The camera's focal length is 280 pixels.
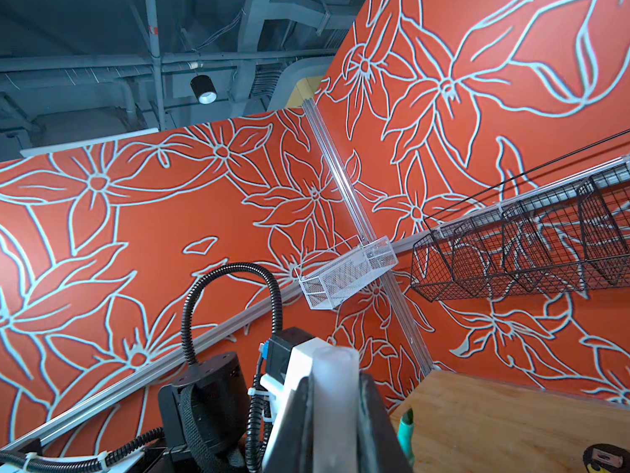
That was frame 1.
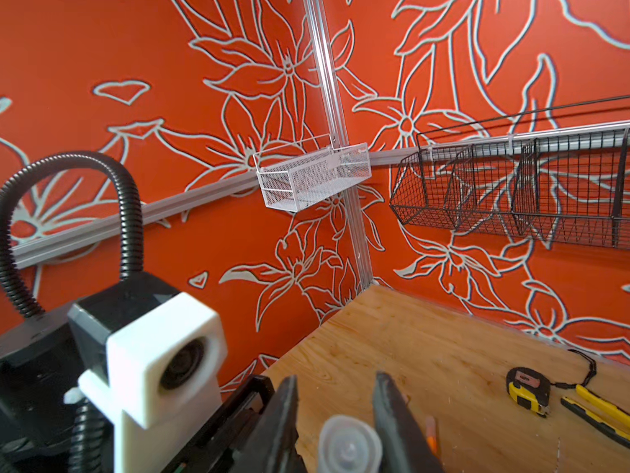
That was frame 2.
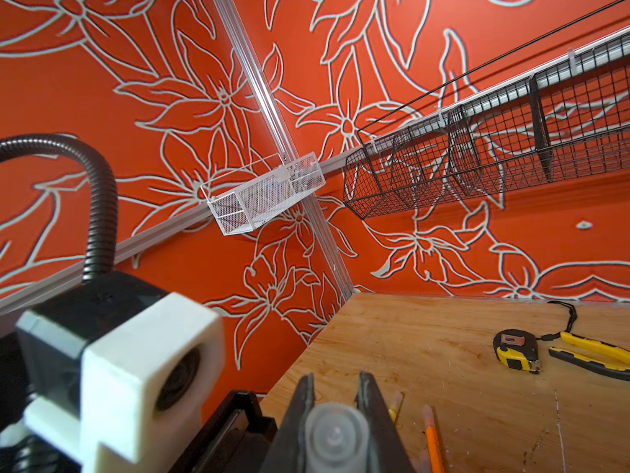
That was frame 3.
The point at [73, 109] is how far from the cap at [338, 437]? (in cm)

The real-world distance between the cap at [338, 437] and the point at [73, 109] is approximately 71.2 centimeters.

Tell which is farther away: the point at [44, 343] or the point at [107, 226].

When the point at [44, 343] and the point at [107, 226] are compared by camera distance, the farther is the point at [107, 226].

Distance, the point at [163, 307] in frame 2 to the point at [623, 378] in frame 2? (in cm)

The Euclidean distance from the point at [163, 307] in frame 2 to the point at [623, 378] in frame 2 measures 71.2 centimeters.

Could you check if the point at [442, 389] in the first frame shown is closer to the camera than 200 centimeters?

Yes.

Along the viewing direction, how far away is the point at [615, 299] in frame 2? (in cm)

The point at [615, 299] in frame 2 is at a depth of 46.7 centimeters.

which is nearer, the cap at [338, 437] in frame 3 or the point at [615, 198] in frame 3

The cap at [338, 437] in frame 3 and the point at [615, 198] in frame 3 differ in depth, and the closer of them is the cap at [338, 437] in frame 3.

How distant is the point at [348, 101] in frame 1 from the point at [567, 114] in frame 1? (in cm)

The real-world distance between the point at [567, 114] in frame 1 and the point at [348, 101] in frame 1 is approximately 54.3 centimeters.

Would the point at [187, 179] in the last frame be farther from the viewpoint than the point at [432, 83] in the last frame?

Yes.

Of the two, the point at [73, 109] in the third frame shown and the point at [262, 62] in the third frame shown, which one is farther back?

When the point at [73, 109] in the third frame shown and the point at [262, 62] in the third frame shown are compared by camera distance, the farther is the point at [262, 62] in the third frame shown.

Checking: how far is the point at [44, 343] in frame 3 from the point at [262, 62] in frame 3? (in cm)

Measured point to point, the point at [44, 343] in frame 3 and the point at [262, 62] in frame 3 are 84.6 centimeters apart.

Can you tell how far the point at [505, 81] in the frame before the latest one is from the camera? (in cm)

The point at [505, 81] in the frame before the latest one is at a depth of 47.5 centimeters.

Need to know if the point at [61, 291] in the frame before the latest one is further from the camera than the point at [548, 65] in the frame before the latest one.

Yes.

